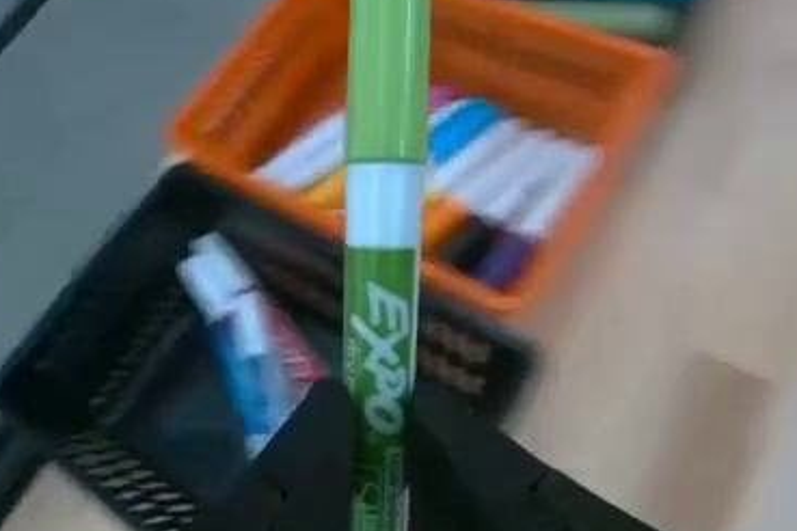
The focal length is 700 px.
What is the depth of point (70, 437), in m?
0.25
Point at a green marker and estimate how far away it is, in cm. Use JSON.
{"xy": [387, 63], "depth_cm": 9.4}
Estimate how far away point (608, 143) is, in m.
0.23
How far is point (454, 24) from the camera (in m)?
0.28
